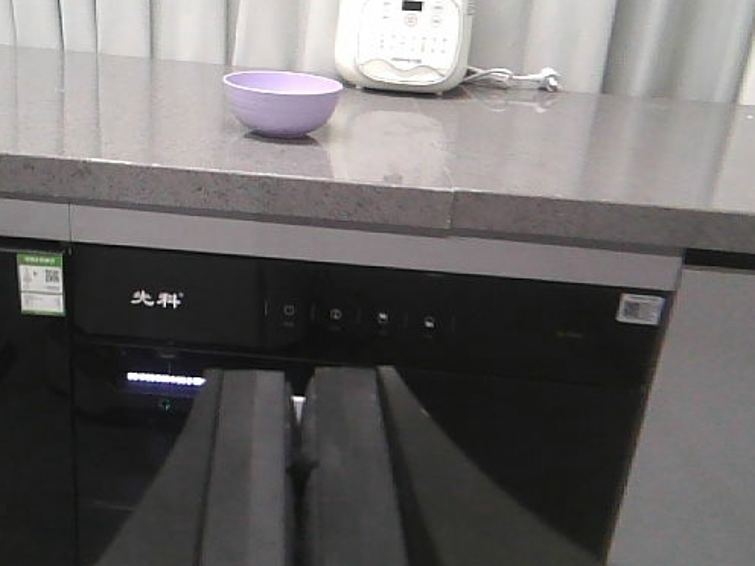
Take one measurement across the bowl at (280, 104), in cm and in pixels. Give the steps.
Real size ≈ 11.4 cm
Edge pixels: (230, 104), (337, 104)
Size in the image = 337 - 230 = 107 px
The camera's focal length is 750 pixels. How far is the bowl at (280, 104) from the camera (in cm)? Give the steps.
Depth = focal length * real size / size in the image = 750 * 11.4 / 107 = 79.9 cm
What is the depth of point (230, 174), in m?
0.697
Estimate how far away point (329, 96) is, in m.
0.796
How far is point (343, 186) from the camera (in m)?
0.695
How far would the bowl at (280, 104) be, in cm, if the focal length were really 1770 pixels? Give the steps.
Depth = focal length * real size / size in the image = 1770 * 11.4 / 107 = 188.6 cm
